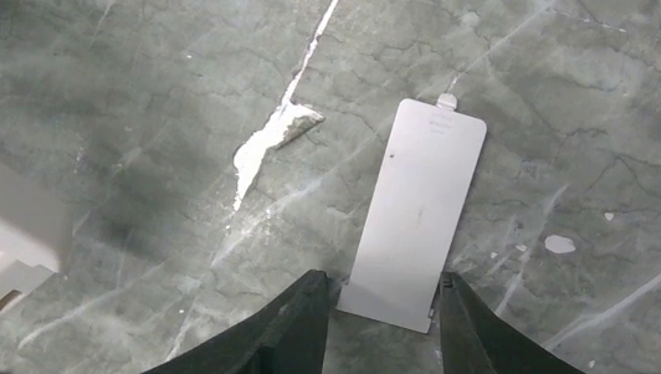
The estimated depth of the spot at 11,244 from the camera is 4.3 inches.
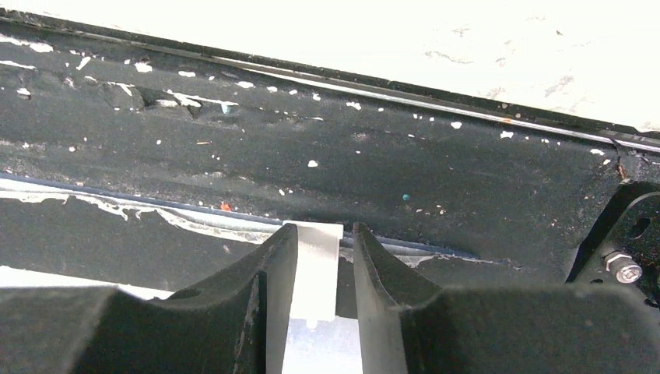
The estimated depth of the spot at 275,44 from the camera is 4.8 inches.
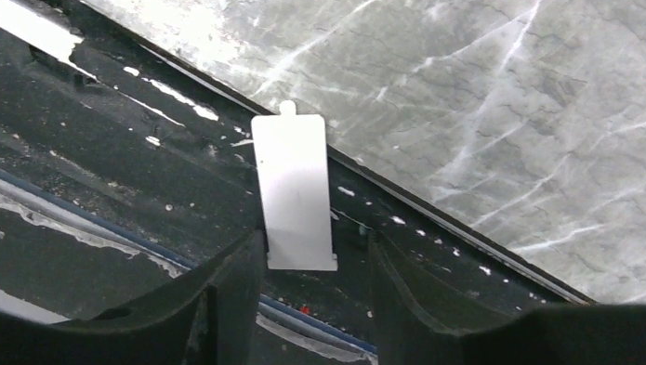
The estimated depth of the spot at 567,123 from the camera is 5.0 inches.
